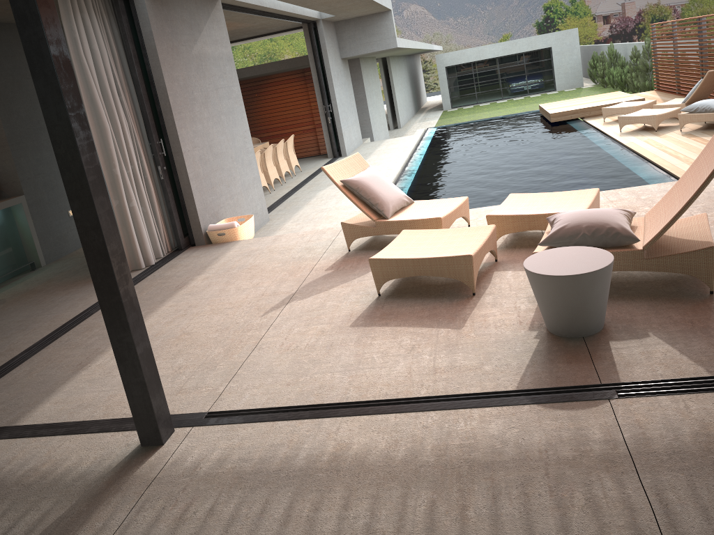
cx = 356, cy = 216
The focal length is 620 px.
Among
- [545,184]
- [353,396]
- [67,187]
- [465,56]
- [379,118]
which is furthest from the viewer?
[465,56]

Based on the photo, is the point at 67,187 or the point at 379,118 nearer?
the point at 67,187

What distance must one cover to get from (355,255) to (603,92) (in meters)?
22.7

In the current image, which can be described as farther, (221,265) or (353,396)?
(221,265)

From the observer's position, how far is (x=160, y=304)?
17.3 ft

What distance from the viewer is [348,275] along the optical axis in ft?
16.7

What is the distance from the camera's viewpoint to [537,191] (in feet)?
26.4

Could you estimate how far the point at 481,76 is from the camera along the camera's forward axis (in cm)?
3065

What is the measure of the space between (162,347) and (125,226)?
250 centimetres

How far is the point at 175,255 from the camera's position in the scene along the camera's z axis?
685 centimetres

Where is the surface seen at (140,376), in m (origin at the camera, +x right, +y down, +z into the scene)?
(-1.03, 0.76, 2.93)

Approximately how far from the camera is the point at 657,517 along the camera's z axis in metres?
2.01

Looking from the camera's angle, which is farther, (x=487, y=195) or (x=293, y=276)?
(x=487, y=195)

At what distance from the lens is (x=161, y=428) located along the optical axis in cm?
301

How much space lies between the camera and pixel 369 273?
5055 millimetres

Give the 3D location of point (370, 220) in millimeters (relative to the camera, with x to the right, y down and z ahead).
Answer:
(128, 44, 5818)

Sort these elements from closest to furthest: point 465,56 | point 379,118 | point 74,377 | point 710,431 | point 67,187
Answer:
point 710,431, point 67,187, point 74,377, point 379,118, point 465,56

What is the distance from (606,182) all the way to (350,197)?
392cm

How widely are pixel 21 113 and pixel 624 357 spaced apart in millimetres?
7350

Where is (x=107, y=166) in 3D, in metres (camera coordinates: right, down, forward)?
(-2.55, -0.50, 6.29)

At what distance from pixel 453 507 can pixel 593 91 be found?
26.7 meters

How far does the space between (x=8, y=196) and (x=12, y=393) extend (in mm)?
4230

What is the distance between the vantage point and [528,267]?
3398mm
